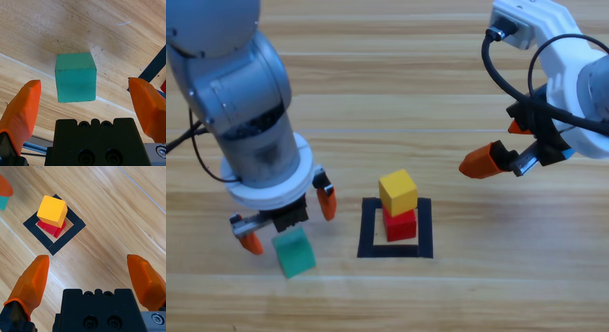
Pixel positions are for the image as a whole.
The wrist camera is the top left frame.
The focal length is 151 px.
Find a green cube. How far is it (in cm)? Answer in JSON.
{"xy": [75, 77], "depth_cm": 14.6}
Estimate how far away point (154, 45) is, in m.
0.18
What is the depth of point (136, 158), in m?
0.06
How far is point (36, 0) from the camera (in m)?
0.15
